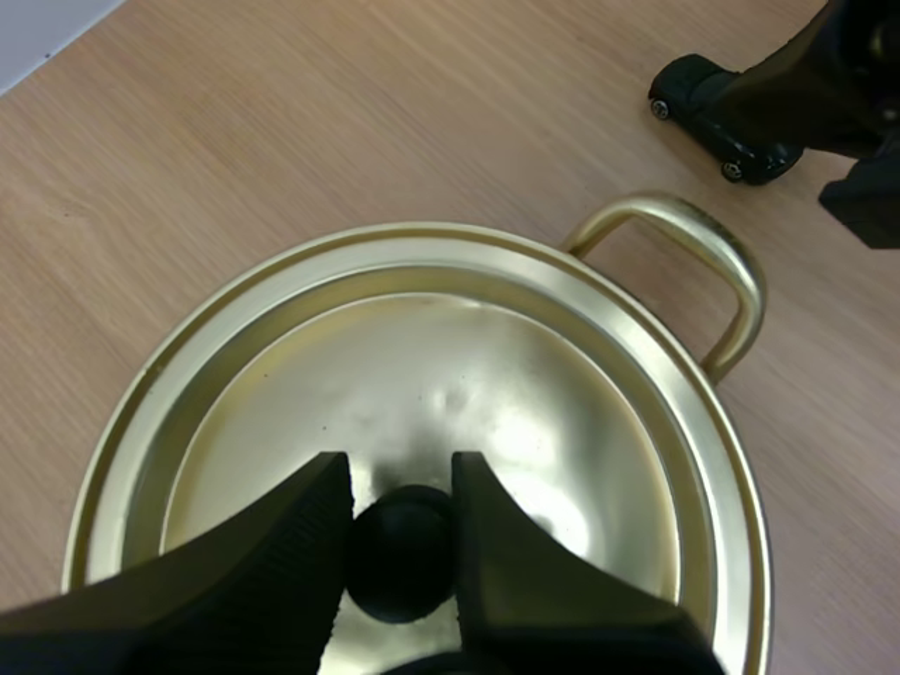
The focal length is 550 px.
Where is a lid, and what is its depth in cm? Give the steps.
Pixel: (404, 345)
Endpoints: (148, 363), (738, 438)
Apparent size = √((738 - 148)² + (438 - 363)²) = 595 px
Real size ≈ 15.9 cm
Distance = focal length × real size / apparent size = 550 × 15.9 / 595 = 14.7 cm
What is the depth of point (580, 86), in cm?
25.1
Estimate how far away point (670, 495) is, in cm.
14.5
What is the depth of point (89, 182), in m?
0.251
